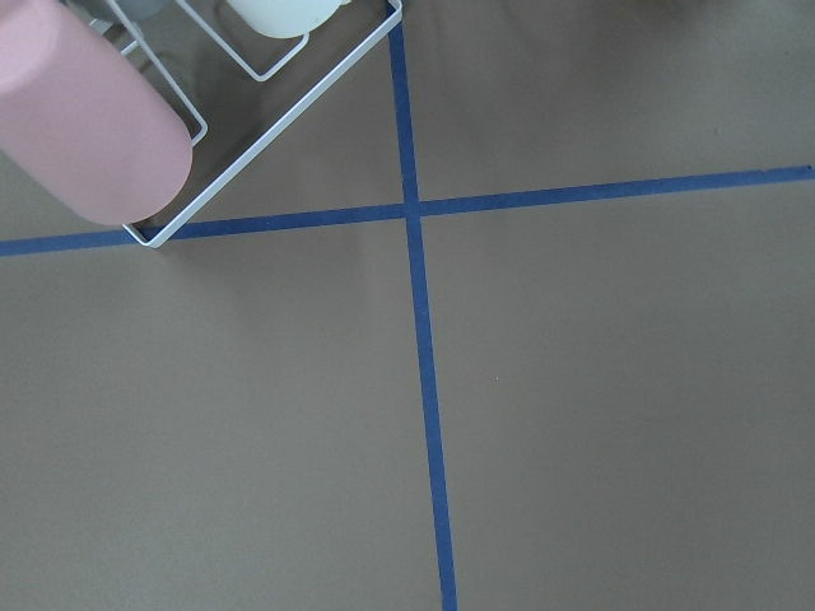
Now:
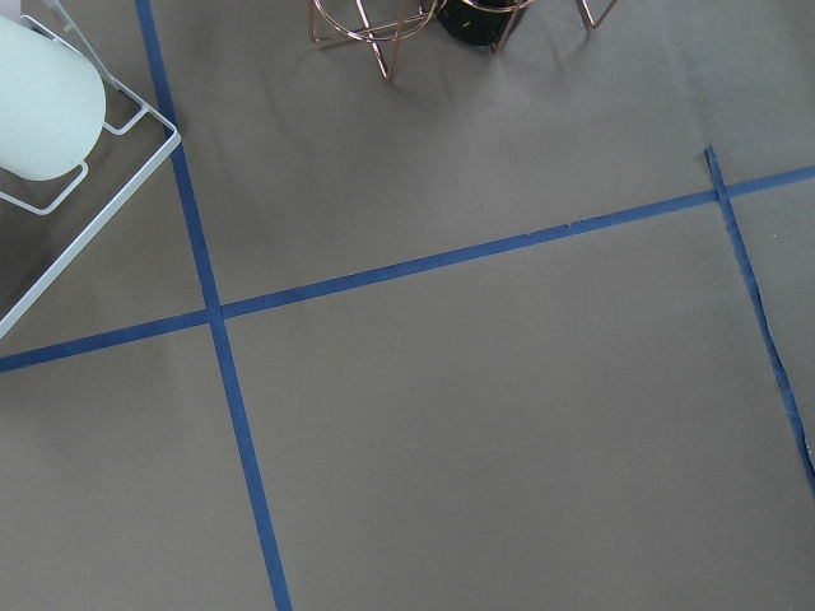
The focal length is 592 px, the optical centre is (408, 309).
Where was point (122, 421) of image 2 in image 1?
[310, 303]
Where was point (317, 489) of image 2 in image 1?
[490, 404]
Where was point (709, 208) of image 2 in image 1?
out of view
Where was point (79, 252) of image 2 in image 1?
[288, 126]
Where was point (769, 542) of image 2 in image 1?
out of view
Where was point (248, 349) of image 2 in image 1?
[441, 251]
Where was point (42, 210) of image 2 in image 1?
[259, 76]
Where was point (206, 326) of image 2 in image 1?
[402, 221]
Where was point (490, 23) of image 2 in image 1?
out of view
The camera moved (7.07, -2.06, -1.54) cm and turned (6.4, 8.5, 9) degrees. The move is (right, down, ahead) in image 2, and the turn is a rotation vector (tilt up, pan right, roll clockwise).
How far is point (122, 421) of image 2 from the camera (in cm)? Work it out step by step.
Same point in image 1: (310, 303)
Lens distortion: small
With the camera's turn undone = (310, 303) rotated by (-6.4, -8.5, -9) degrees = (222, 393)
Shift in x = 222 - 122 = 100 px
Pixels from centre = 222 - 408 = -186 px
Depth = (focal length * move right - pixels from centre * move ahead) / shift = (592 * 7.07 - (-186) * (-1.54)) / 100 = (4185.44 - 286.44) / 100 = 3899 / 100 = 39.0 cm
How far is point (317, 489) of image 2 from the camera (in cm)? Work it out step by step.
Same point in image 1: (490, 404)
Lens distortion: small
With the camera's turn undone = (490, 404) rotated by (-6.4, -8.5, -9) degrees = (422, 464)
Shift in x = 422 - 317 = 105 px
Pixels from centre = 422 - 408 = 14 px
Depth = (focal length * move right - pixels from centre * move ahead) / shift = (592 * 7.07 - 14 * (-1.54)) / 105 = (4185.44 - (-21.56)) / 105 = 4207 / 105 = 40.1 cm
